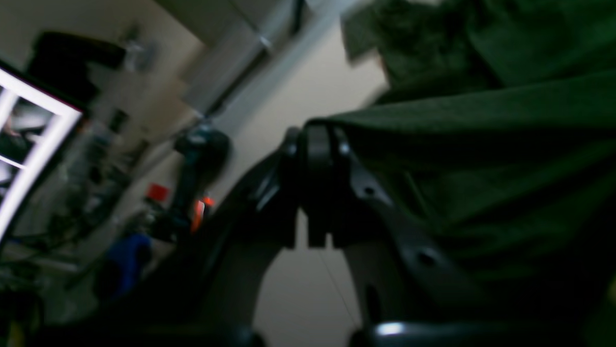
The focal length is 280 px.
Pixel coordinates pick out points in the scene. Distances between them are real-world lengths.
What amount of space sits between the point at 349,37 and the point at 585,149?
0.345 m

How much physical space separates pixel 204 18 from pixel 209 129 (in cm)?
23.7

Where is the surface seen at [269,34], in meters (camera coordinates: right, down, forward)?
(-0.081, -0.299, 0.606)

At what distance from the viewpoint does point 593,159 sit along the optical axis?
0.203m

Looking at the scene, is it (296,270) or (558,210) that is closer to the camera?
(558,210)

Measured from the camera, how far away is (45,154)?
1.523 feet

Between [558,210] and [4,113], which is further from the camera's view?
[4,113]

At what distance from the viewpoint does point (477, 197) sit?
0.246 meters

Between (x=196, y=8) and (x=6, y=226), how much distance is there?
51.1 centimetres

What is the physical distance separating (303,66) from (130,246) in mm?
448

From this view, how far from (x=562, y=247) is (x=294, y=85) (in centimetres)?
41.4

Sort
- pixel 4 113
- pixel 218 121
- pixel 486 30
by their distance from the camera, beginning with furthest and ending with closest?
pixel 218 121
pixel 4 113
pixel 486 30

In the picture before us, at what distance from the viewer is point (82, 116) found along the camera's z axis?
0.480 meters

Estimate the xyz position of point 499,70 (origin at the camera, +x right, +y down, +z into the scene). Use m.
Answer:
(0.193, -0.104, 0.276)

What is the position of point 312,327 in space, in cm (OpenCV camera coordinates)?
(0.5, 16.9, 30.8)

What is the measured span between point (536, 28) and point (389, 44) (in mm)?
166

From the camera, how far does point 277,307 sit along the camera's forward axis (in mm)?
346

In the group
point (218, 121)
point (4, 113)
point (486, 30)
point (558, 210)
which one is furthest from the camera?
point (218, 121)

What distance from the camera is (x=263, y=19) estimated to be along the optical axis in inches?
23.40

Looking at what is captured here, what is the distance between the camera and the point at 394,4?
0.398m

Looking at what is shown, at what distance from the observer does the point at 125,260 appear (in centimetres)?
50.1

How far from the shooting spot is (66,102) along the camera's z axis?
1.520 feet

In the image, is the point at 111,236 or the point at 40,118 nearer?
the point at 40,118
